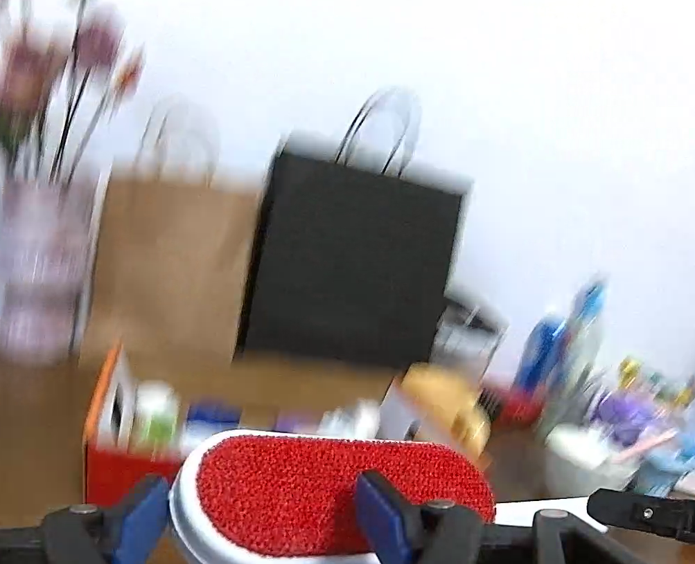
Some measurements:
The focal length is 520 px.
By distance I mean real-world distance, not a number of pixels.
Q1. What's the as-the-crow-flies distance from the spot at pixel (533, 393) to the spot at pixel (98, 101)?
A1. Best guess: 82.7 centimetres.

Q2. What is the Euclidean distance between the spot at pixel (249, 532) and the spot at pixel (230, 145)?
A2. Straight line: 65.1 centimetres.

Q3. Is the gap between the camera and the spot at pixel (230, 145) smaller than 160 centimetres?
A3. yes

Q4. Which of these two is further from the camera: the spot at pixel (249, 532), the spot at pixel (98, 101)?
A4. The spot at pixel (98, 101) lies farther out.

